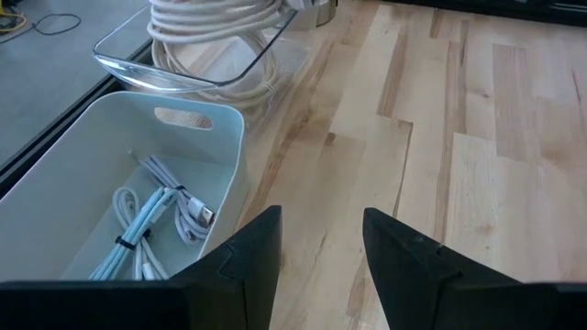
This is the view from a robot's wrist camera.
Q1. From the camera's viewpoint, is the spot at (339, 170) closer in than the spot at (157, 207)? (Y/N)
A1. N

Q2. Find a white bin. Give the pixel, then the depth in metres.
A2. (138, 183), 0.290 m

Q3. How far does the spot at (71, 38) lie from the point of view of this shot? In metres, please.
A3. 2.097 m

